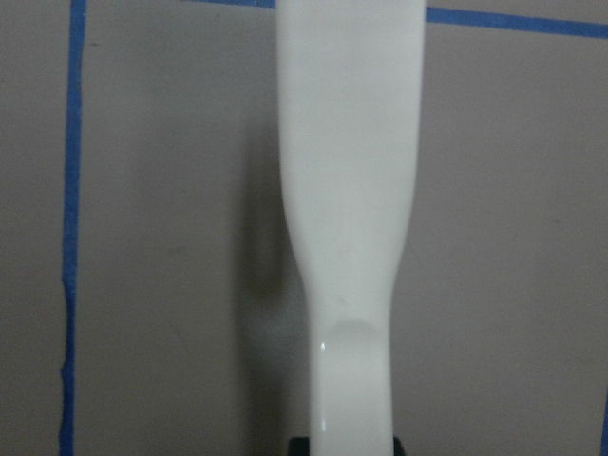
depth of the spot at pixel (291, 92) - 13 cm
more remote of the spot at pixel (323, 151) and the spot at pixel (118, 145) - the spot at pixel (118, 145)
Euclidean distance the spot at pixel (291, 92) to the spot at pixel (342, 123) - 2 cm
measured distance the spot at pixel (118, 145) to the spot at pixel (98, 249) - 7 cm
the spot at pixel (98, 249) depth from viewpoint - 30 cm
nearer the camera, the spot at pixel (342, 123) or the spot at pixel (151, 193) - the spot at pixel (342, 123)
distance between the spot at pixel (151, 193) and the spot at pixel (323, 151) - 20 cm
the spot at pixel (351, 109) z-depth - 13 cm
